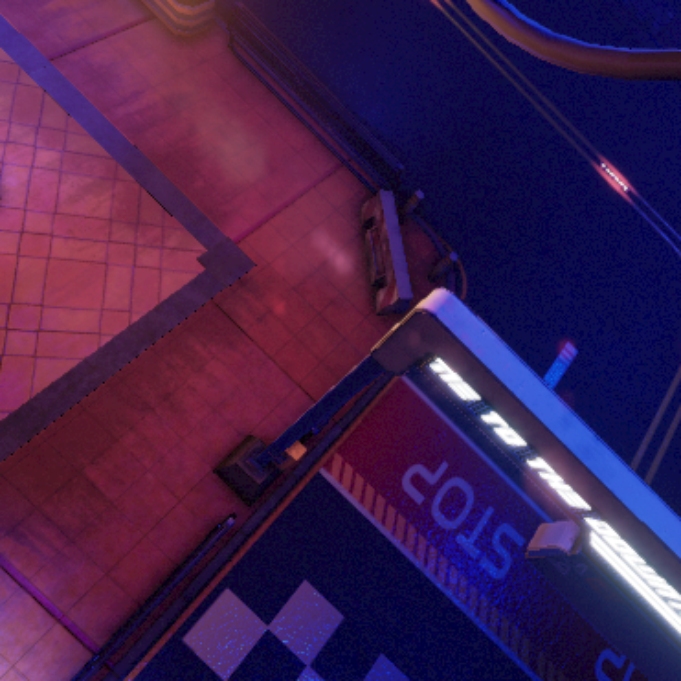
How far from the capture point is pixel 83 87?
11.9 meters

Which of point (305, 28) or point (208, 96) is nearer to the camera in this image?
point (208, 96)

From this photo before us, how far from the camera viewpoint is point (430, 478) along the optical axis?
11.5 meters

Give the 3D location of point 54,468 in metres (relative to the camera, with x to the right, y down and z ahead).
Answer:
(-4.28, 1.93, 9.52)

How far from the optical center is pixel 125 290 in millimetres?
10784

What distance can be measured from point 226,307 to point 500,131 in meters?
9.36

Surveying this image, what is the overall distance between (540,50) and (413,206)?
27.5 feet

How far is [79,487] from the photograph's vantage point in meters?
9.54

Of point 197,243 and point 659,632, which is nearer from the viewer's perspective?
point 659,632

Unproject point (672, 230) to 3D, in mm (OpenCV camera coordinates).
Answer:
(10013, -3325, 16575)

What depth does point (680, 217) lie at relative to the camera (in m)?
16.9

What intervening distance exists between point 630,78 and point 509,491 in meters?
9.57

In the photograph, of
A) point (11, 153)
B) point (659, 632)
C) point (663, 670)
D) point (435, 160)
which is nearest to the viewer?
point (659, 632)

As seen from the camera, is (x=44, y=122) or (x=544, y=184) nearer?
(x=44, y=122)

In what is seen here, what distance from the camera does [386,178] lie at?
13.8m

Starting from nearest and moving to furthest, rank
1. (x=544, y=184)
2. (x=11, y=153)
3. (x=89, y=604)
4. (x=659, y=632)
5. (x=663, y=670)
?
1. (x=659, y=632)
2. (x=663, y=670)
3. (x=89, y=604)
4. (x=11, y=153)
5. (x=544, y=184)

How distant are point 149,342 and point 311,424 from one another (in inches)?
193

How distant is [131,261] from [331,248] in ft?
12.7

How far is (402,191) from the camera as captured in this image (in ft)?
45.2

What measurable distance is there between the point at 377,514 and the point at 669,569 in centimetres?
739

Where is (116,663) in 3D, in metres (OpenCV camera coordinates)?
(-3.13, 4.59, 8.91)

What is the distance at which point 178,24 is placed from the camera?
41.7ft

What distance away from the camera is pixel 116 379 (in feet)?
33.6
